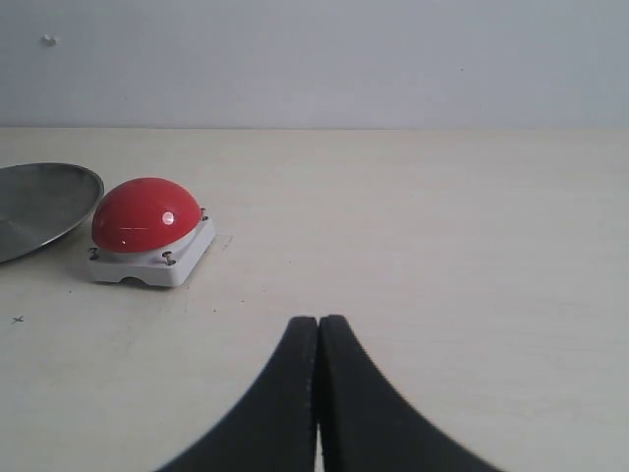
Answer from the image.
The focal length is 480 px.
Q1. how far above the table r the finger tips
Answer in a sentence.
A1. The tool tip's height over the table is 17.6 cm.

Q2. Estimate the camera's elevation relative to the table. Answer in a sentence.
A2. The lens's height over the table is 27.0 cm.

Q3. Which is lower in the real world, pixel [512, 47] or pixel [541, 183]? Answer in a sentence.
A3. Of pixel [512, 47] and pixel [541, 183], pixel [541, 183] is lower.

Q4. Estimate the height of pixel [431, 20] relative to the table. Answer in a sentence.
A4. Measured up from the table, pixel [431, 20] is at 14.2 cm.

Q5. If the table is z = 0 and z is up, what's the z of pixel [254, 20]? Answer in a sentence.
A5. Pixel [254, 20] is 14.6 cm above the table.

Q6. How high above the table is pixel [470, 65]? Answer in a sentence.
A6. Relative to the table, the height of pixel [470, 65] is 8.8 cm.

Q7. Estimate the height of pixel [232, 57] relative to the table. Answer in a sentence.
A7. Measured up from the table, pixel [232, 57] is at 10.0 cm.

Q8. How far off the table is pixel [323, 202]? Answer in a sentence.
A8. Pixel [323, 202] is 0.0 cm above the table.

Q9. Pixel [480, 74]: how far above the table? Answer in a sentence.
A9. Relative to the table, the height of pixel [480, 74] is 7.5 cm.

